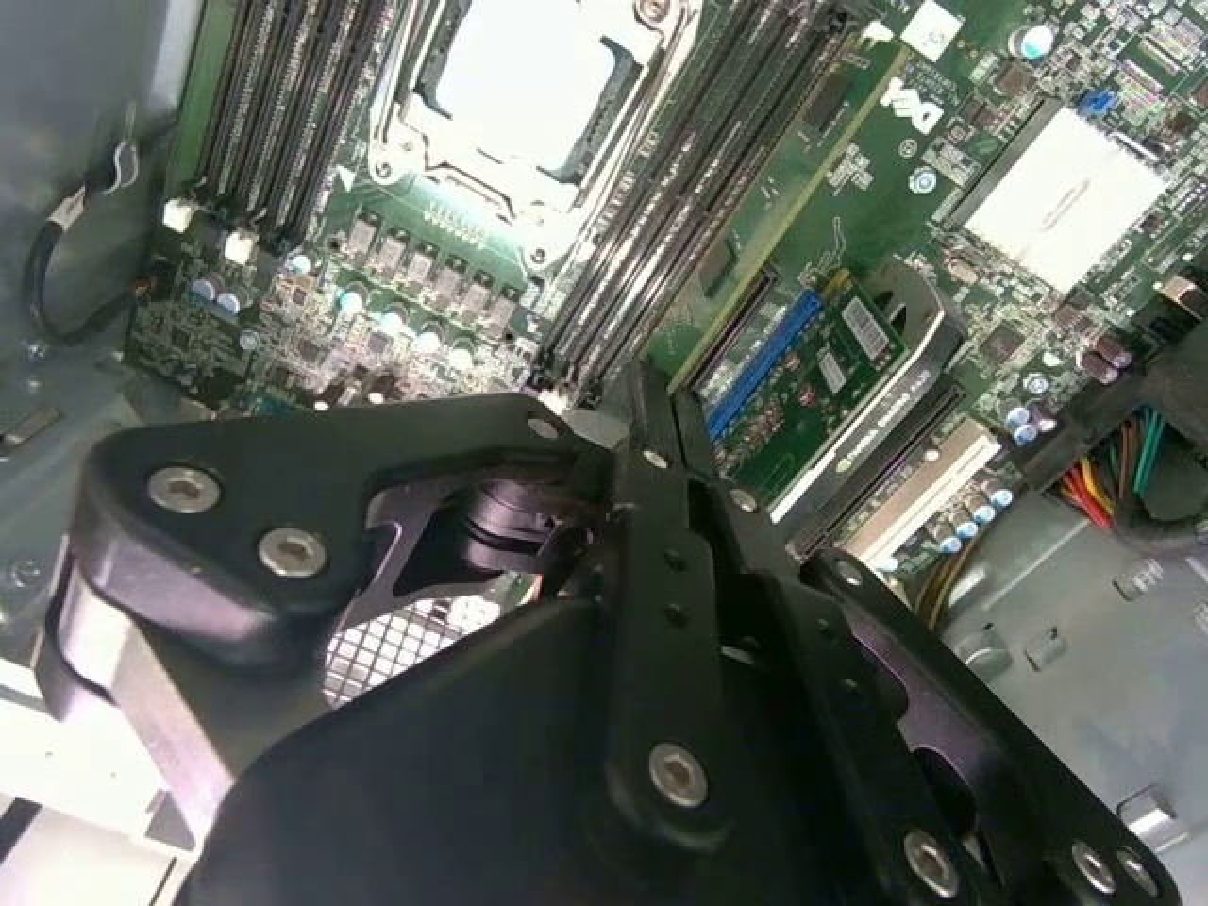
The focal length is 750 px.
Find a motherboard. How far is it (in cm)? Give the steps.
Position in the image: (888, 225)
Opposite edges: (144, 287), (1174, 287)
Size in pixels = 1174 - 144 = 1030 px
Real size ≈ 35.2 cm
Distance from the camera = focal length × real size / size in pixels = 750 × 35.2 / 1030 = 25.6 cm
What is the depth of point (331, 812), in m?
0.056
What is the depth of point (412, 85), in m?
0.221
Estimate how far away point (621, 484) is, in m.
0.115
